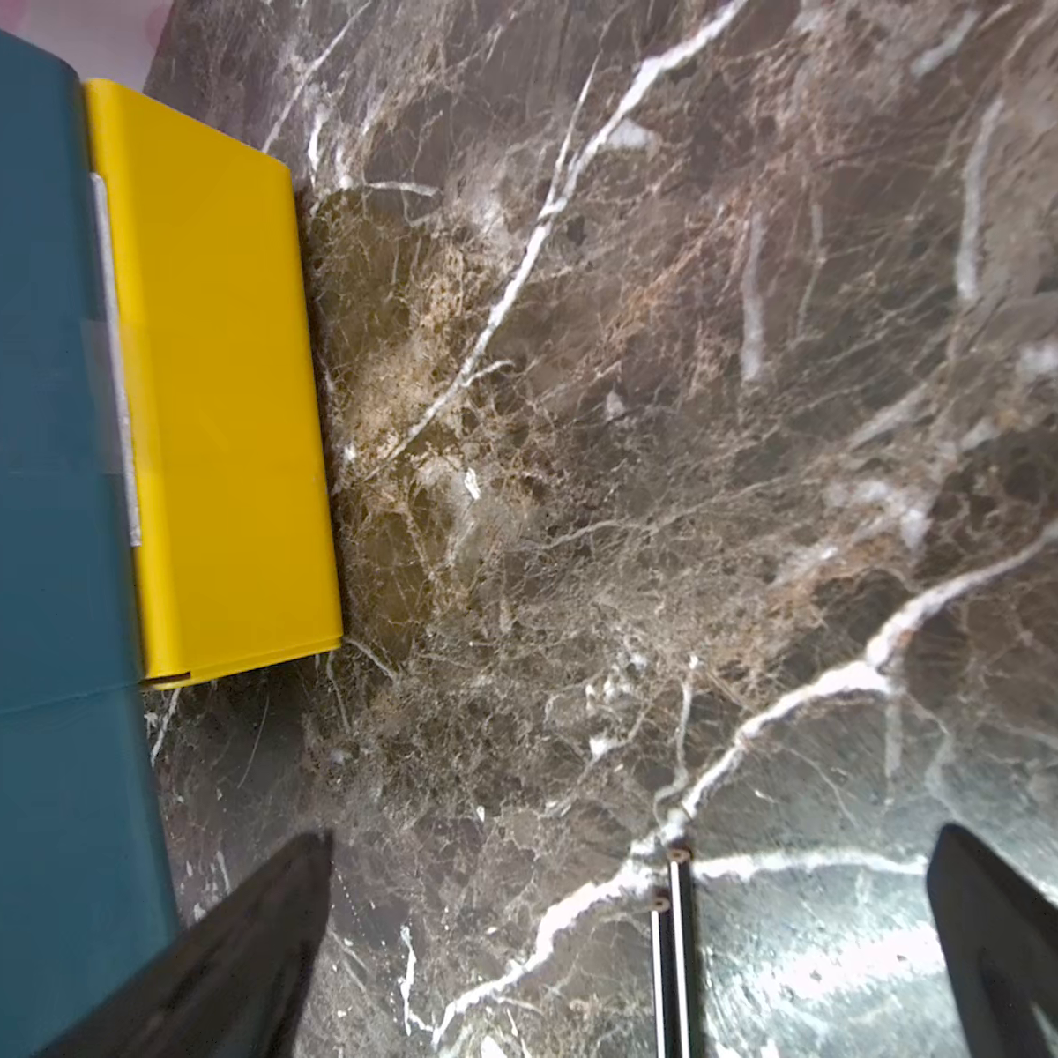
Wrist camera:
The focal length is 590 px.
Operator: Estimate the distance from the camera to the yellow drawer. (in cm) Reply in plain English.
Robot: I'd estimate 23.0 centimetres.
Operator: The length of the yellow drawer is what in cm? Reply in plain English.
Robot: around 20.6 centimetres
